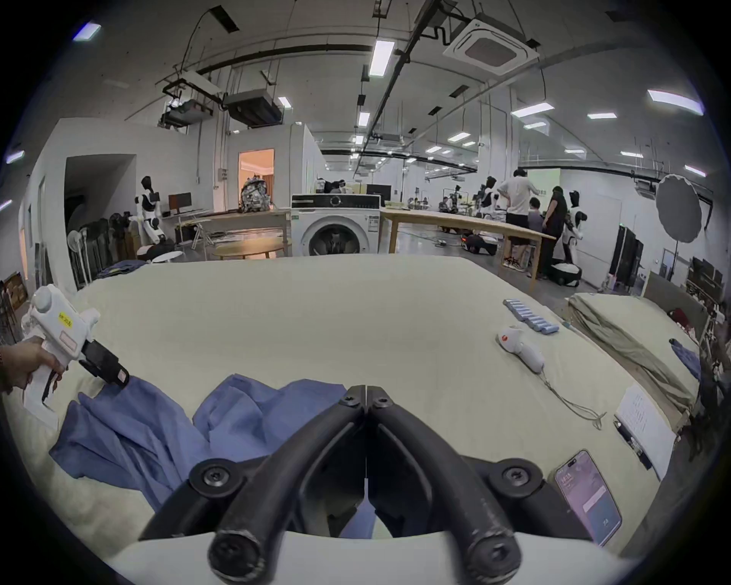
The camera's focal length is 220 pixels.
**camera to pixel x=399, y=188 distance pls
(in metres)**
7.426 m

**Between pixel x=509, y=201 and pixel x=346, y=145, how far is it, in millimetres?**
6784 mm

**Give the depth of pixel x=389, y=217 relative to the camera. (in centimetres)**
141.8 cm

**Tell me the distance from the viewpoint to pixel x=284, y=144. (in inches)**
195.5 in

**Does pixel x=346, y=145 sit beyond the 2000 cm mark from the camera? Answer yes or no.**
no

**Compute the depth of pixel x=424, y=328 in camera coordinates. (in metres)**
0.445 m

